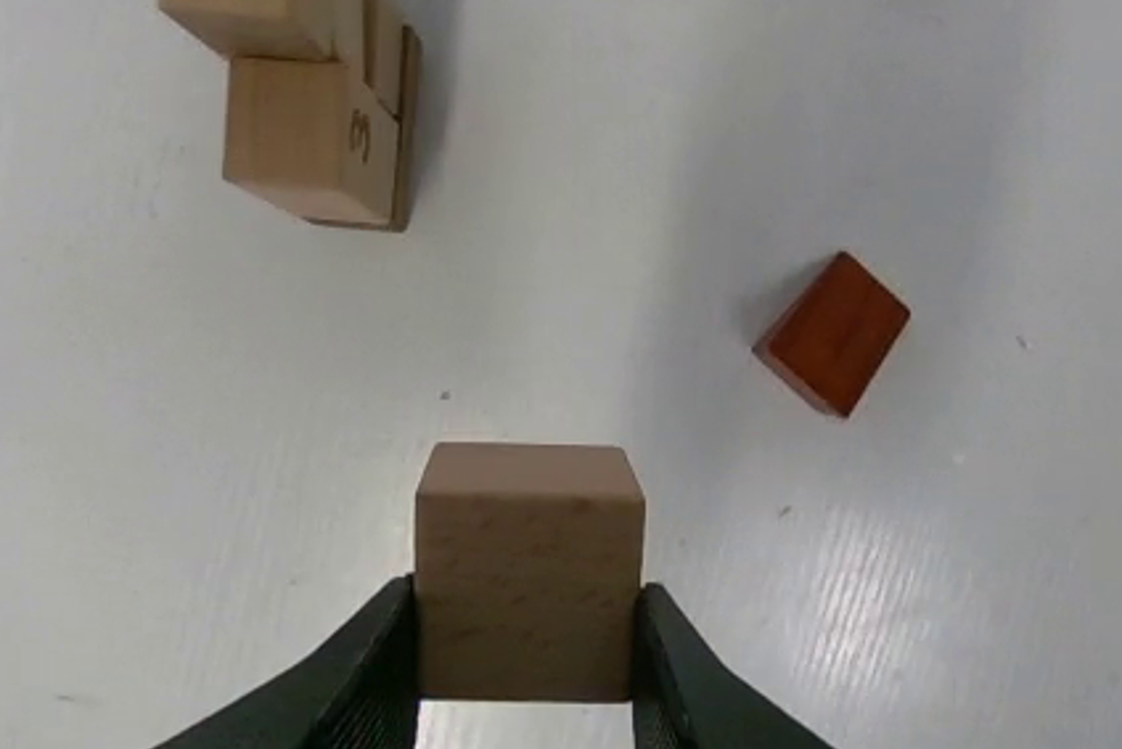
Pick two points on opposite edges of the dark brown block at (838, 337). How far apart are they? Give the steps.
Real span ≈ 2.9 cm
Endpoints: (797, 300), (874, 369)
Apparent span = √((874 − 797)² + (369 − 300)²) = 103 px
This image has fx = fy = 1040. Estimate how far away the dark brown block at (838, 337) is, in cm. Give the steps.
Distance from the camera = focal length × real span ÷ apparent span = 1040 × 2.9 ÷ 103 = 29.3 cm
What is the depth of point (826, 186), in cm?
31.5
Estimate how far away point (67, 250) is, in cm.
33.2
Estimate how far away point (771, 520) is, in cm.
32.6
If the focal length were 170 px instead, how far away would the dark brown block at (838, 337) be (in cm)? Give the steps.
Distance from the camera = focal length × real span ÷ apparent span = 170 × 2.9 ÷ 103 = 4.8 cm
